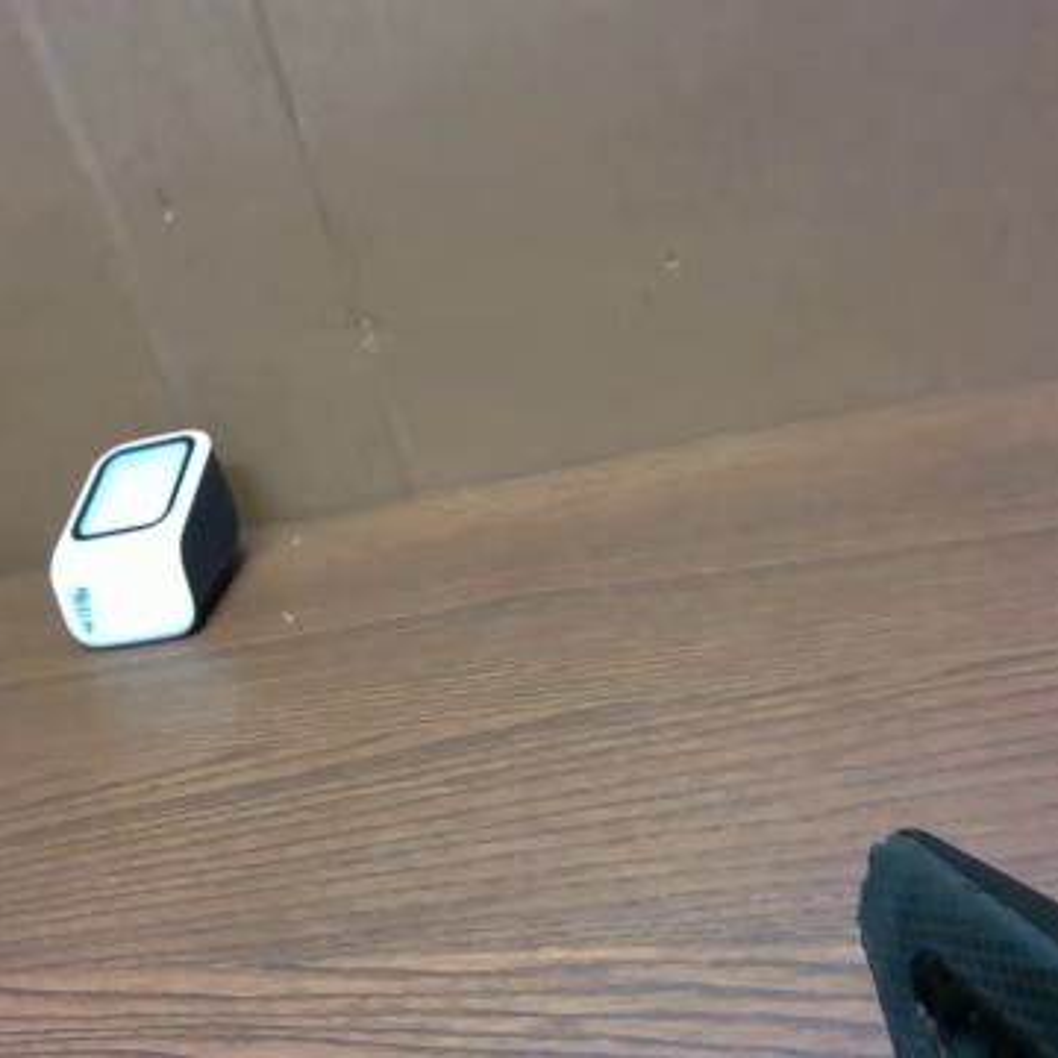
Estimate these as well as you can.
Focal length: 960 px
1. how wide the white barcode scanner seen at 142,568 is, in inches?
The white barcode scanner seen at 142,568: about 4.8 inches.
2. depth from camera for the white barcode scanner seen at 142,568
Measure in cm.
55.5 centimeters from the camera.
